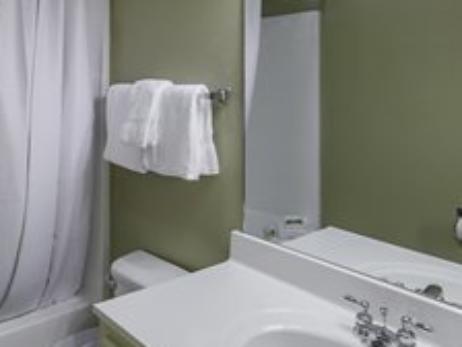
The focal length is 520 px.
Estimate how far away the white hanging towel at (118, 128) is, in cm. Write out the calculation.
Edge pixels: (115, 84), (129, 170)
Real size ≈ 33.8 cm
Size in pixels = √((129 - 115)² + (170 - 84)²) = 87 px
Depth = focal length · real size / size in pixels = 520 · 33.8 / 87 = 202.0 cm
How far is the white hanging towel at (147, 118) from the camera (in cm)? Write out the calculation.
Edge pixels: (154, 79), (136, 148)
Real size ≈ 25.7 cm
Size in pixels = √((154 - 136)² + (148 - 79)²) = 71 px
Depth = focal length · real size / size in pixels = 520 · 25.7 / 71 = 188.2 cm
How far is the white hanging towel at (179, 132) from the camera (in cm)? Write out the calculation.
Edge pixels: (183, 84), (183, 180)
Real size ≈ 32.3 cm
Size in pixels = 180 - 84 = 96 px
Depth = focal length · real size / size in pixels = 520 · 32.3 / 96 = 175.0 cm
